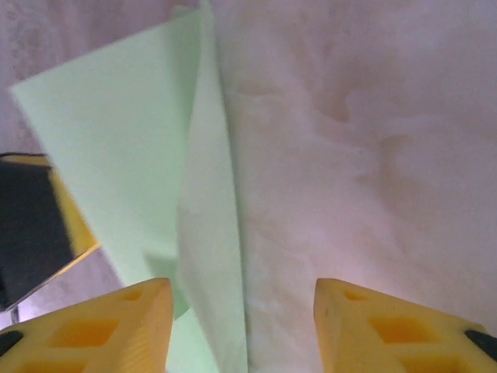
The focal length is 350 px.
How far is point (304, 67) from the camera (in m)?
0.113
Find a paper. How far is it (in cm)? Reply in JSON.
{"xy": [109, 113], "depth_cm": 12.1}
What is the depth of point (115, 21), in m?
0.209
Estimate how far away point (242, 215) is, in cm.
14.2
